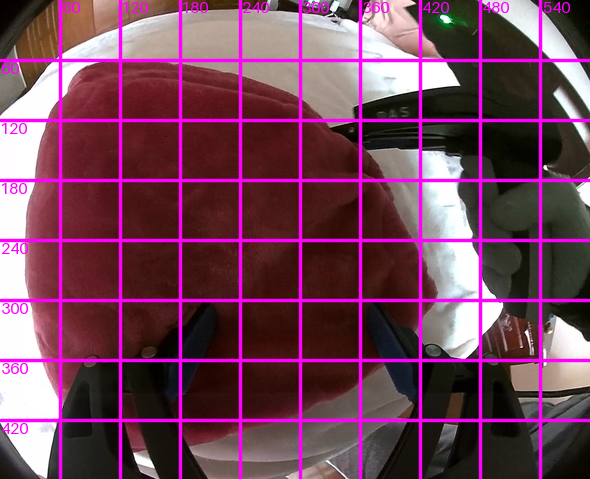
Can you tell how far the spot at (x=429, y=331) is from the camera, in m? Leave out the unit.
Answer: 0.225
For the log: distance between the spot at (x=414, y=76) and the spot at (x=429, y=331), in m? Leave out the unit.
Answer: 0.592
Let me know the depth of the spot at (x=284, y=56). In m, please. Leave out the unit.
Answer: 0.291
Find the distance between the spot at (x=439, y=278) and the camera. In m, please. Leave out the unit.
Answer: 0.241
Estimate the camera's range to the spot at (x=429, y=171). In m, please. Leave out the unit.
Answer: 0.293
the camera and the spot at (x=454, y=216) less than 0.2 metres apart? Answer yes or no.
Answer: No
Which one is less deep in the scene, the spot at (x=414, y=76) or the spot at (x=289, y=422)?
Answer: spot at (x=289, y=422)
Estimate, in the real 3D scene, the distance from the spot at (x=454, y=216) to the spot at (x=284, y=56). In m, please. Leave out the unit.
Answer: 0.369
